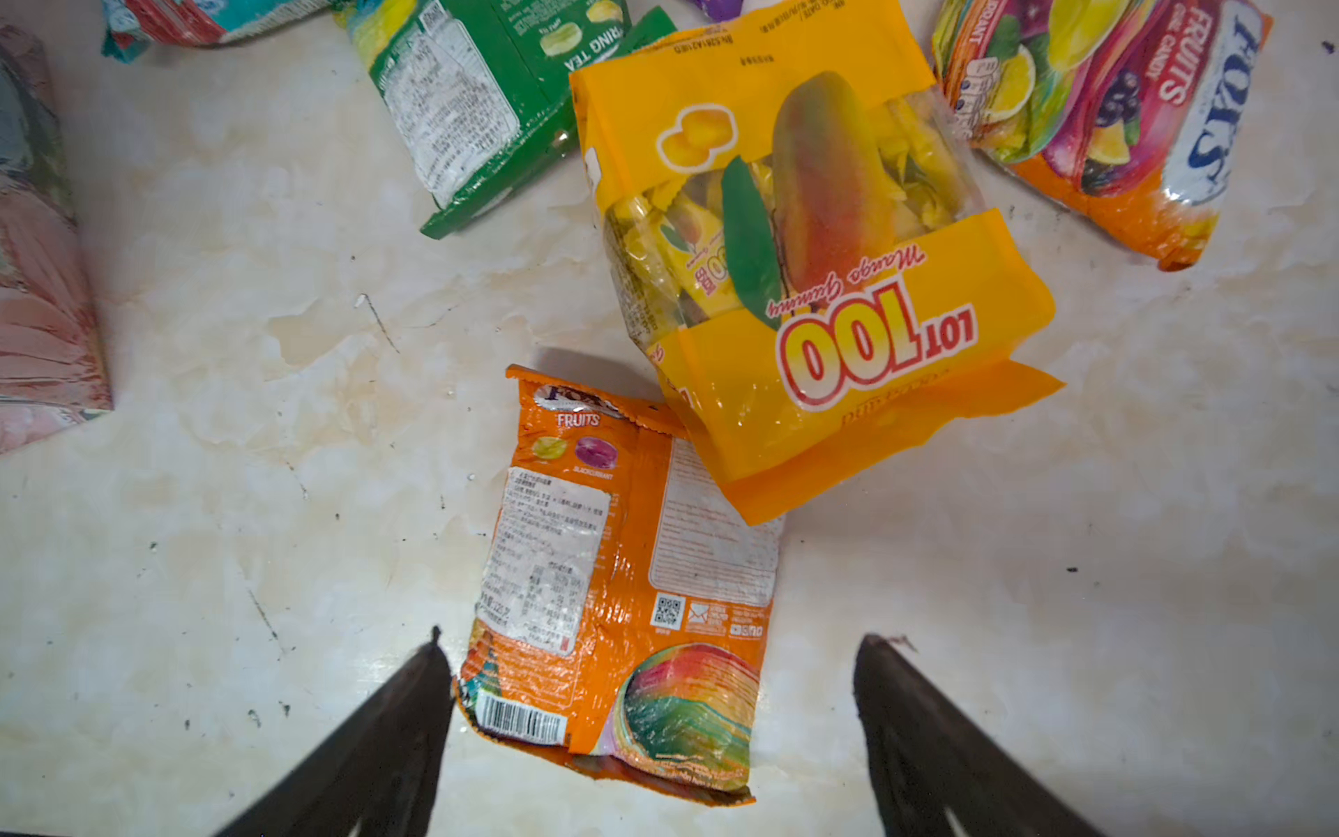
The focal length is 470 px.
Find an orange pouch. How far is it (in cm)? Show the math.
Pixel: (611, 667)
Edges: (487, 565), (770, 610)
Apparent span = √((770 − 487)² + (610 − 565)²) = 287 px
True span ≈ 11.7 cm
Depth = focal length × true span ÷ apparent span = 470 × 11.7 ÷ 287 = 19.2 cm
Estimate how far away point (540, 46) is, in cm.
20.3
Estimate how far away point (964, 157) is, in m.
0.17
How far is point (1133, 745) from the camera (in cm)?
19.8
